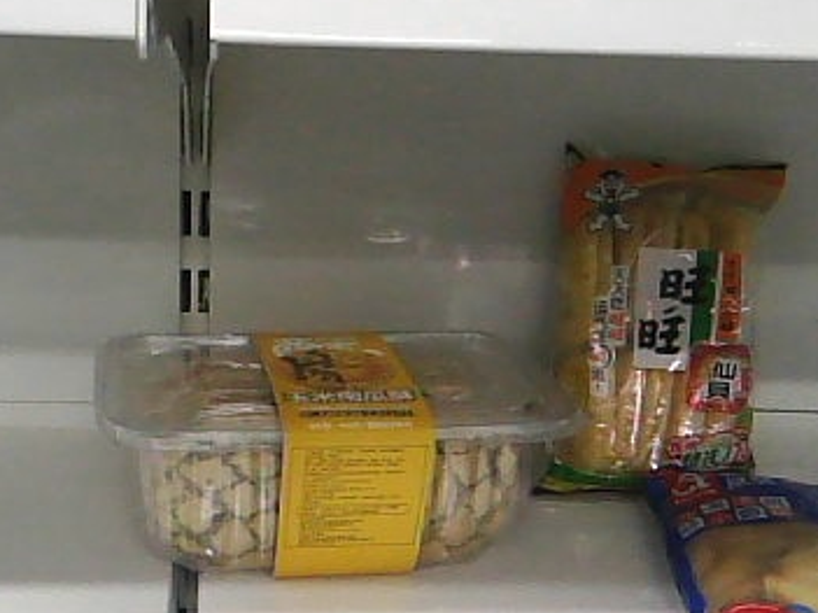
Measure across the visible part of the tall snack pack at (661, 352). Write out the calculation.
Physical span: about 17.6 cm
Endpoints: (653, 467), (675, 165)
Span in the image = sqrt((675 - 653)^2 + (467 - 165)^2) = 303 px
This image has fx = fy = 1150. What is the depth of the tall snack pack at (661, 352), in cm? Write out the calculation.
Depth = focal length * physical span / span in the image = 1150 * 17.6 / 303 = 66.8 cm
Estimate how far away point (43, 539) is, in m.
0.608
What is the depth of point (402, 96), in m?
0.676
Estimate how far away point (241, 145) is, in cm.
68.2
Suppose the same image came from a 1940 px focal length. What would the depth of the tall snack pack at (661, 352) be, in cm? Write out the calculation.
Depth = focal length * physical span / span in the image = 1940 * 17.6 / 303 = 112.7 cm
